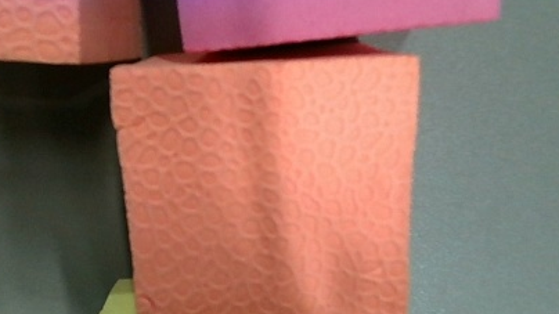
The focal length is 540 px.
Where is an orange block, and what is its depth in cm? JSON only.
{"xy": [267, 161], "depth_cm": 10.8}
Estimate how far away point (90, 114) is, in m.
0.165
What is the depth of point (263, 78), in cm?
10.3
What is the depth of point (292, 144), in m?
0.107
